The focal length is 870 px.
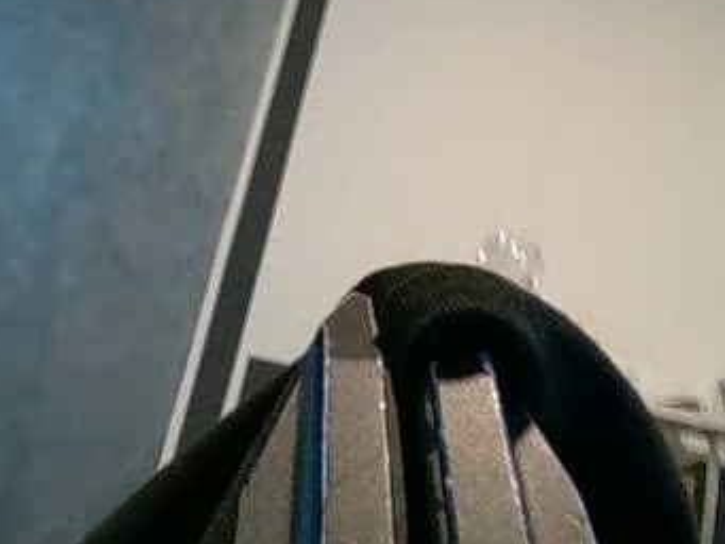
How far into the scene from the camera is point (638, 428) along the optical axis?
104 mm

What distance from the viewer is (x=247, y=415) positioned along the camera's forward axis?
10.2cm

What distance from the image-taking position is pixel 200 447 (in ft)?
0.344

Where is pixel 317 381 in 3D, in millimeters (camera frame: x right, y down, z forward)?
(-4, 10, 84)

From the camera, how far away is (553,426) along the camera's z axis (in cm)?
10.0

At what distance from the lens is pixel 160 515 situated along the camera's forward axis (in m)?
0.102

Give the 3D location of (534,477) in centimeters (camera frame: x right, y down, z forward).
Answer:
(1.5, 1.7, 7.6)

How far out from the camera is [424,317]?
8.9 cm

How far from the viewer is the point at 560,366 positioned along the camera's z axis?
10.0 cm

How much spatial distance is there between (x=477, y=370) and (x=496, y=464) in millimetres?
13

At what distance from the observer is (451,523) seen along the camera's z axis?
2.74 inches

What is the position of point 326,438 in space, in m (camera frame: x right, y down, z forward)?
(-0.003, 0.014, 0.076)

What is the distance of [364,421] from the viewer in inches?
3.05
